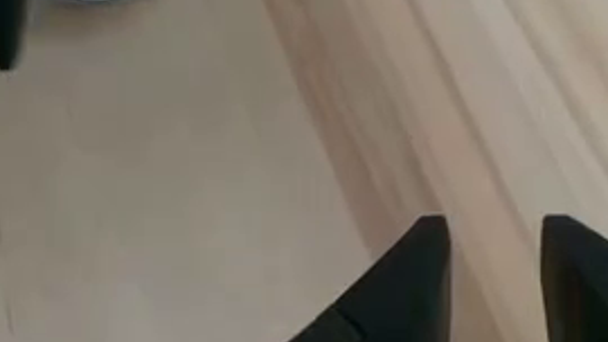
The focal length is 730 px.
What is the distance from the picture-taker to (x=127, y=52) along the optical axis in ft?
0.804

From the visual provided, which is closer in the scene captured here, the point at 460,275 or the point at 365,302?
the point at 365,302

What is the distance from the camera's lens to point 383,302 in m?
0.076

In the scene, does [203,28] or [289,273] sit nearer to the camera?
[289,273]

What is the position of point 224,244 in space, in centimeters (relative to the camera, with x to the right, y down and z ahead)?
(-2.2, 2.1, 22.5)

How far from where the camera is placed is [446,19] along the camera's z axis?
261 mm

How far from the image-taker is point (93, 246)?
0.222 metres

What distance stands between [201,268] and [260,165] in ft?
0.118

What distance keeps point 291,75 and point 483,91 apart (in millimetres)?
67

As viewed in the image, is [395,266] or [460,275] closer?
[395,266]

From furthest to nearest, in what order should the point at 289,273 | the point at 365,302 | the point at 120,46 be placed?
the point at 120,46
the point at 289,273
the point at 365,302

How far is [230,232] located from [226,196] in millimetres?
11

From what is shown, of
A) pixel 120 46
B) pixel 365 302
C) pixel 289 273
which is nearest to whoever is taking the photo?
pixel 365 302

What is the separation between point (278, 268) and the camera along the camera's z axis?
223mm

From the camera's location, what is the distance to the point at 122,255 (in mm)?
221

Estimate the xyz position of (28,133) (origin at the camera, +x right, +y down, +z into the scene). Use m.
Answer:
(-0.080, -0.012, 0.233)

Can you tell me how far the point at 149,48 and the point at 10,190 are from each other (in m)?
0.059

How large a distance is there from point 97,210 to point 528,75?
0.149 m

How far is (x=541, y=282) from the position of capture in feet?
0.744

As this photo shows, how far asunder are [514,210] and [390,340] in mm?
179

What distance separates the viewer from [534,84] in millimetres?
254

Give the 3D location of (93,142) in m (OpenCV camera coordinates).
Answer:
(-0.061, -0.009, 0.233)

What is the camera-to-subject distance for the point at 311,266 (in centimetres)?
22.4
